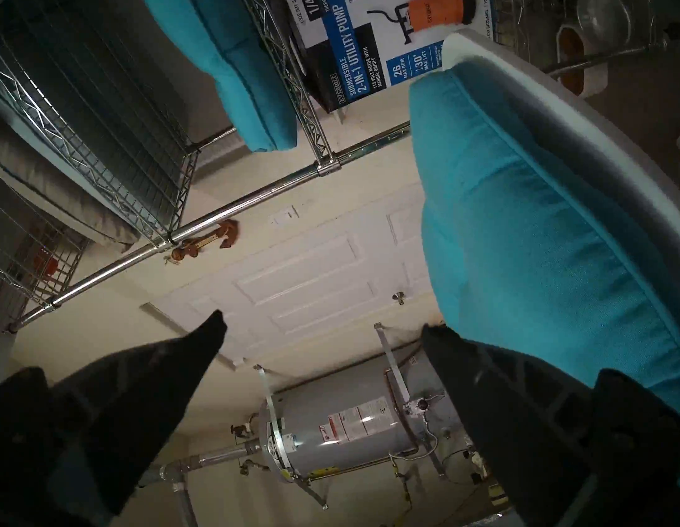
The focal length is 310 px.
depth reading for the point at (526, 103): 0.24 m.
spatial distance the point at (193, 309) to the point at (281, 274): 0.52 m.
sensor-to-point at (193, 309) distance: 1.52 m.
depth at the point at (533, 125): 0.24 m.
